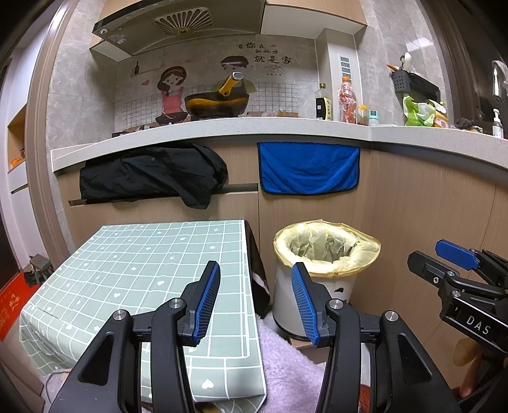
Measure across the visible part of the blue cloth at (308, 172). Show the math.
Real span: about 17.3 cm
Edges: (308, 142), (308, 195)
Span in pixels = 195 - 142 = 53 px
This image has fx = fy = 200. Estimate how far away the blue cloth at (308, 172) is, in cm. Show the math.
Depth = focal length * real span / span in pixels = 200 * 17.3 / 53 = 65.3 cm
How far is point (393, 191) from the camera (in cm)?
49.7
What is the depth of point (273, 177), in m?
0.609
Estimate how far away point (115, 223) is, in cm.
64.5
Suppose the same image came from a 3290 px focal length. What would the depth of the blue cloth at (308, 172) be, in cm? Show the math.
Depth = focal length * real span / span in pixels = 3290 * 17.3 / 53 = 1073.9 cm
